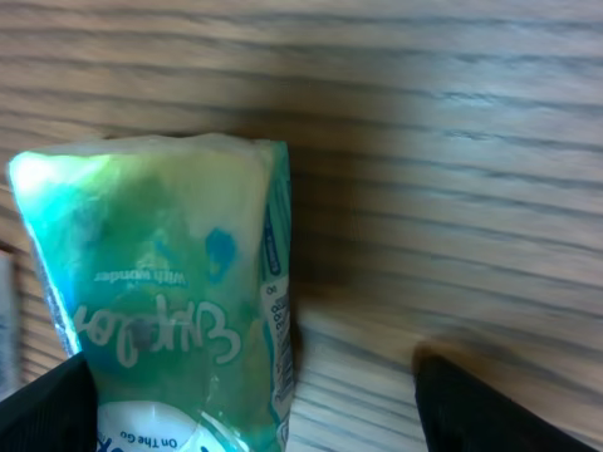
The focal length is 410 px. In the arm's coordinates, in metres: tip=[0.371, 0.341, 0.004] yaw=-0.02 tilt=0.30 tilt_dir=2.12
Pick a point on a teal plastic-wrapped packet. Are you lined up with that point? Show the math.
Teal plastic-wrapped packet: pixel (157, 211)
Spot straight below the gripper: (265, 373)
Gap right in the picture ≈ -0.016 m
Gap up in the picture ≈ 0.041 m
Picture right, in the arm's axes = (cos(yaw), sin(yaw)) = (cos(-0.02), sin(-0.02)) = (1.000, -0.020)
Picture up, in the arm's axes = (-sin(yaw), cos(yaw)) = (0.020, 1.000)
Move = gap right × picture right + gap up × picture up = -0.016 × (1.000, -0.020) + 0.041 × (0.020, 1.000) = (-0.015, 0.041) m
New position = tip + move = (0.371, 0.341) + (-0.015, 0.041) = (0.356, 0.382) m
Length of the move = √((-0.015)² + 0.041²) = 0.044 m
Lined up (within 0.02 m)? 0.044 ≥ 0.02, so no
